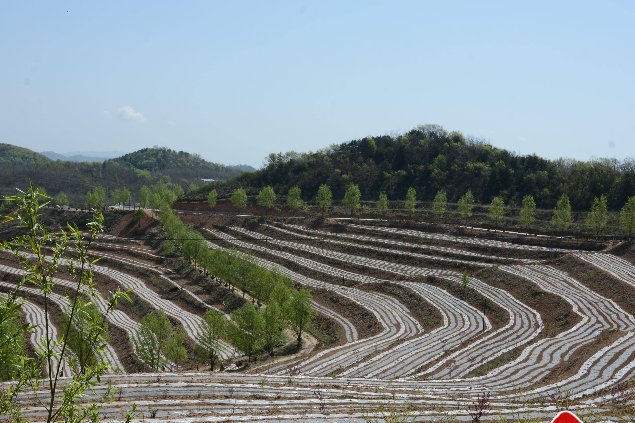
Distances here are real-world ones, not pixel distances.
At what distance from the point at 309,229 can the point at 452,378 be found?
56.5 m

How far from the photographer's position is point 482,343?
30608mm

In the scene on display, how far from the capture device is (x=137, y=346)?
36107 mm

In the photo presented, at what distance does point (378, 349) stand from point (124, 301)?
122ft

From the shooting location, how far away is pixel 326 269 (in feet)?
196

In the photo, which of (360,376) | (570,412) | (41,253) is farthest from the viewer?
(360,376)

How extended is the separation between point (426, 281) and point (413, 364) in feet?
79.8

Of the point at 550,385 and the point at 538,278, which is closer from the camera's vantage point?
the point at 550,385

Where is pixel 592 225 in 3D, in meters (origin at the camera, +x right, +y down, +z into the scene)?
(36.60, 1.90, 61.30)

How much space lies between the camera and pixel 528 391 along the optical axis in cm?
1807

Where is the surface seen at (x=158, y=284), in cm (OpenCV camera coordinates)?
(-2054, 946, 5967)

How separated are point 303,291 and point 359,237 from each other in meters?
32.3

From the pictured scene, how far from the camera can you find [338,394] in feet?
54.3

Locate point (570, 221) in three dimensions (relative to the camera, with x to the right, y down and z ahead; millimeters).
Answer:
(36187, 1412, 65956)

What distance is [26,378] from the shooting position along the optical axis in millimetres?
5194

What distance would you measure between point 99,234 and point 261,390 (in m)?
12.3

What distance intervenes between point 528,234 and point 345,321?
3152 cm

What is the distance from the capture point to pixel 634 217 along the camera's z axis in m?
58.2

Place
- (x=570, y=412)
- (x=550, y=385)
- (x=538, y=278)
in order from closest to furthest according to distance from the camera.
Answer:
(x=570, y=412), (x=550, y=385), (x=538, y=278)

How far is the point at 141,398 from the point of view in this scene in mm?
14594

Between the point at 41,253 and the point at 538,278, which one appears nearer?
the point at 41,253

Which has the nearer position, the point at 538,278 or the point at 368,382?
the point at 368,382

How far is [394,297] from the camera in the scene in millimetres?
46972
